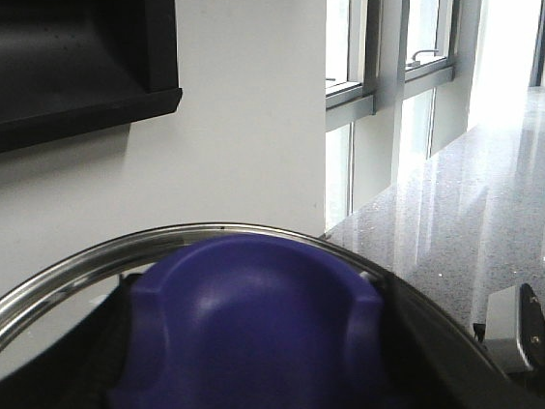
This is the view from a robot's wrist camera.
What's the distance from my viewpoint to the point at [151, 234], in cm? Leave out the unit.
Answer: 18.1
Now find how far the point at [151, 234] is from the point at [345, 238]. Report lengths in cm. Leave out the unit.
Answer: 67.5
camera distance: the point at [156, 131] less than the point at [498, 132]? Yes or no?
Answer: yes
